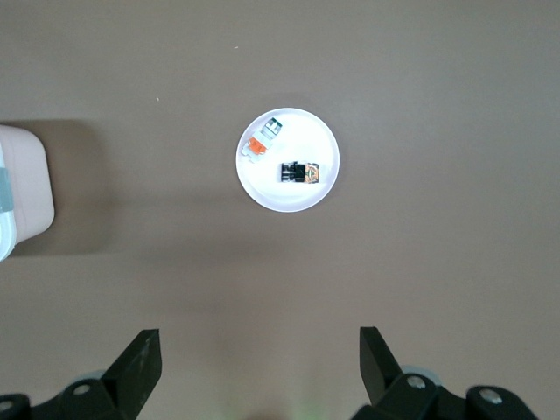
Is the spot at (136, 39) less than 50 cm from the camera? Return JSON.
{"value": false}
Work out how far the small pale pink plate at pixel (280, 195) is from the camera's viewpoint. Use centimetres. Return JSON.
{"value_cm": 62.9}
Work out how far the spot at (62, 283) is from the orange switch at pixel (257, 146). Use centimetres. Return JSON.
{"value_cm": 48.3}
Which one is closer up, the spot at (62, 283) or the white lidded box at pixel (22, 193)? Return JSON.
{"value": "white lidded box at pixel (22, 193)"}
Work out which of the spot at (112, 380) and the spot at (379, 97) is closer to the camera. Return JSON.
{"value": "spot at (112, 380)"}
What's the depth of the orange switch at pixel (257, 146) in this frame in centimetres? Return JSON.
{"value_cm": 59.0}
